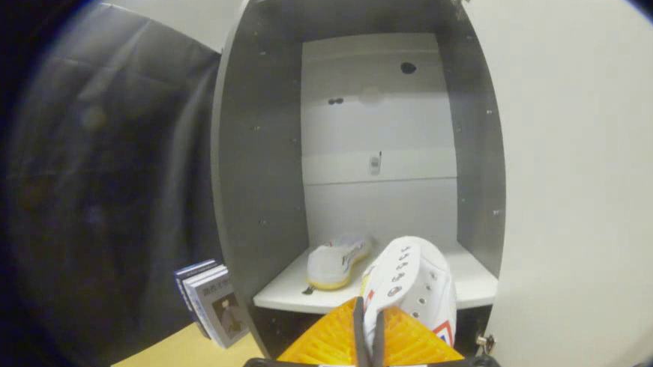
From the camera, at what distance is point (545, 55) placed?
4.29 inches

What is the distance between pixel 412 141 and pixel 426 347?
18.14 inches

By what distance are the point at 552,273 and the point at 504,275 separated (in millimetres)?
101

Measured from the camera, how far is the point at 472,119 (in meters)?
0.319

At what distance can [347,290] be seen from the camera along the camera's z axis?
28.7 cm

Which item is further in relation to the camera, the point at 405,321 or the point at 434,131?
the point at 434,131

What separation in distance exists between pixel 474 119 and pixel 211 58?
1095 mm

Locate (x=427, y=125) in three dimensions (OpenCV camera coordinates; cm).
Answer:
(20.4, -14.3, 46.7)

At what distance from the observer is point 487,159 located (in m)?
0.281

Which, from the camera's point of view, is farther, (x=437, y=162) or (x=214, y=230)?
(x=214, y=230)

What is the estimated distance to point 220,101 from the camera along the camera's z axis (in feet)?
0.886

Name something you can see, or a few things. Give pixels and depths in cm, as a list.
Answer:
- cabinet [261,147]: 36.4 cm
- white shelf [471,282]: 25.5 cm

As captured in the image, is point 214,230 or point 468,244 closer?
point 468,244

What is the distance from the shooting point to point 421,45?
0.448 meters

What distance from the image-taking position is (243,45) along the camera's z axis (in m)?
0.294

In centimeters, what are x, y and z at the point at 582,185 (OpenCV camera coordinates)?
(17.4, -0.4, 10.0)

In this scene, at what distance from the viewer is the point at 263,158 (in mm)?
370

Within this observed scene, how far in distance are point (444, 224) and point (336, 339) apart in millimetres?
450
